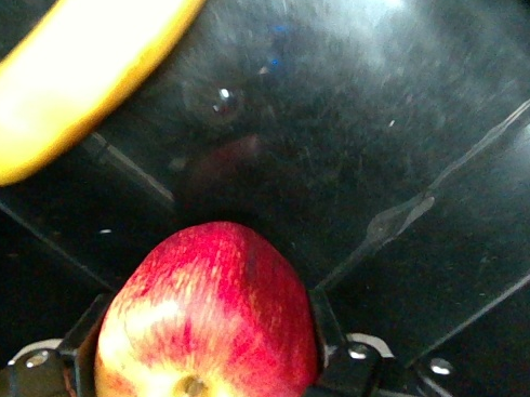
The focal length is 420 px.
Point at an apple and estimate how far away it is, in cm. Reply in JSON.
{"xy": [209, 325], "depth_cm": 11.2}
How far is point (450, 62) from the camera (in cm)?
15.6
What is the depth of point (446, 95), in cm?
16.0
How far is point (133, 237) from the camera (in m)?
0.20
